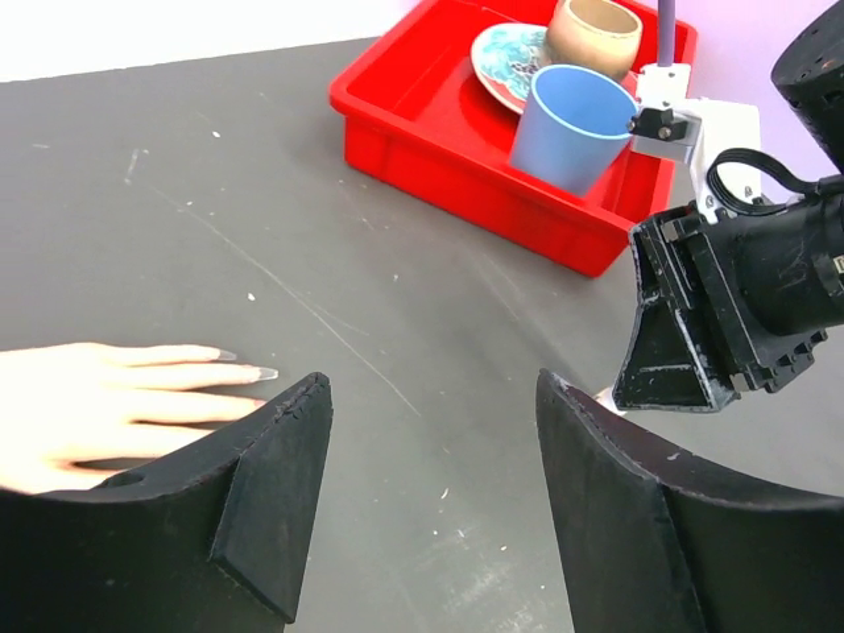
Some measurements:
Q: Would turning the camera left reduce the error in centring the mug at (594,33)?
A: no
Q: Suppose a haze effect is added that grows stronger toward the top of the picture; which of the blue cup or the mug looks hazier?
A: the mug
